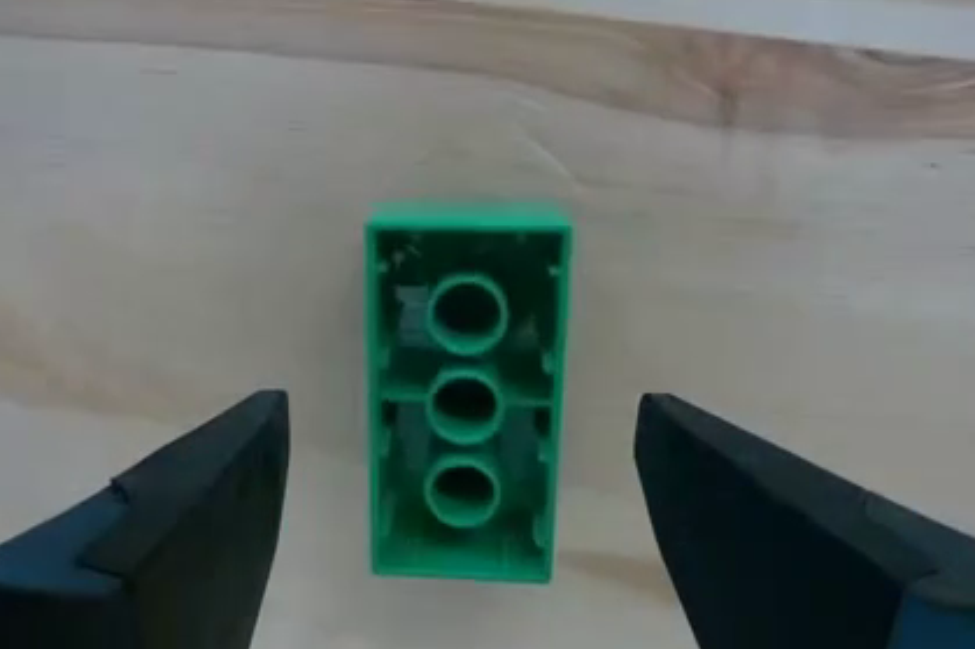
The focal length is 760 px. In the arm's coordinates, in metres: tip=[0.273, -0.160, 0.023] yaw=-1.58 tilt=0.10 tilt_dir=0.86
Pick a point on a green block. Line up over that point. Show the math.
Green block: at (464, 264)
Going straight down, the gripper lands at: (474, 379)
Offset right in the picture ≈ -0.002 m
Offset up in the picture ≈ 0.020 m
Picture right, in the arm's axes = (cos(yaw), sin(yaw)) = (cos(-1.58), sin(-1.58)) = (-0.009, -1.000)
Picture up, in the arm's axes = (-sin(yaw), cos(yaw)) = (1.000, -0.009)
Move = offset right × picture right + offset up × picture up = -0.002 × (-0.009, -1.000) + 0.020 × (1.000, -0.009) = (0.020, 0.002) m
New position = tip + move = (0.273, -0.160) + (0.020, 0.002) = (0.293, -0.158) m
Length of the move = √(0.020² + 0.002²) = 0.02010 m
Lined up before the move (within 0.02 m)? 0.02010 ≥ 0.02, so no
